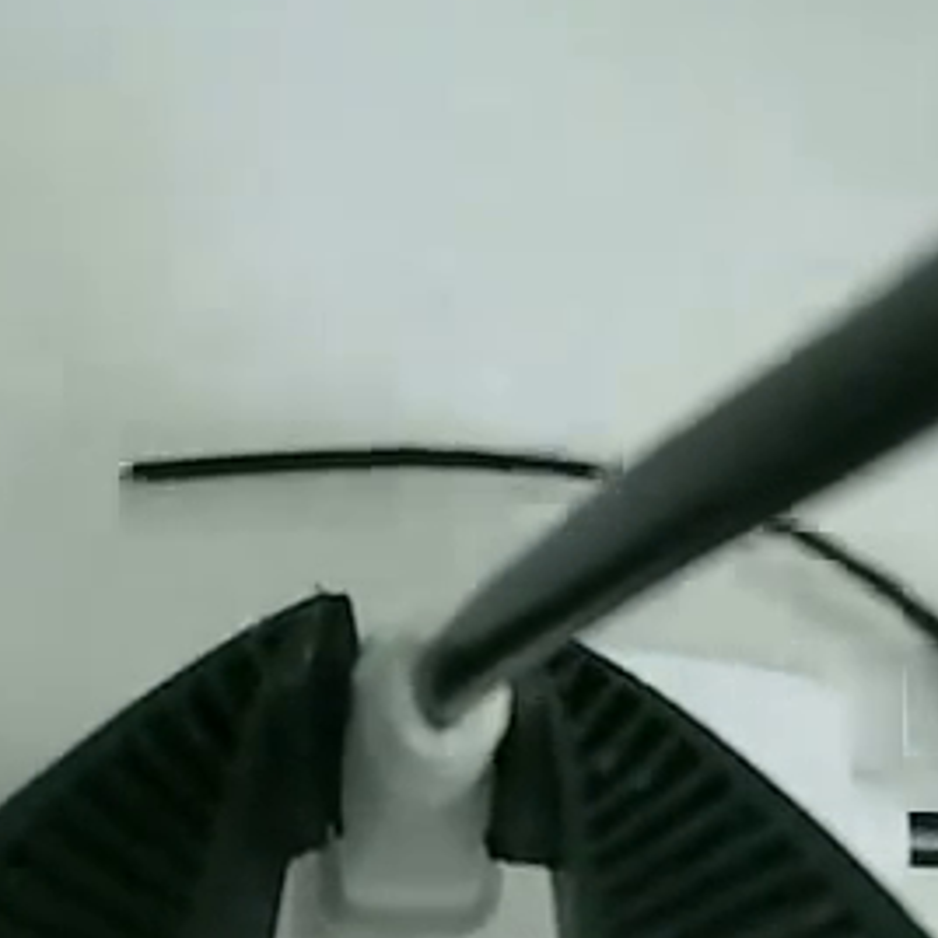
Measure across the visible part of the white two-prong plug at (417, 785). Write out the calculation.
Real span ≈ 1.2 cm
Edge pixels: (343, 775), (489, 796)
Span in pixels = √((489 − 343)² + (796 − 775)²) = 148 px
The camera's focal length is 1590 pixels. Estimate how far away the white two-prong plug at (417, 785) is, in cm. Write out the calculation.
Depth = focal length × real span ÷ span in pixels = 1590 × 1.2 ÷ 148 = 12.9 cm
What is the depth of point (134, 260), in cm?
25.0
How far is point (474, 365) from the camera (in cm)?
25.4
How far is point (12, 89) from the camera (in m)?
0.262
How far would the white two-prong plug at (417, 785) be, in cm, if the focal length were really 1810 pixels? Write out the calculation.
Depth = focal length × real span ÷ span in pixels = 1810 × 1.2 ÷ 148 = 14.7 cm
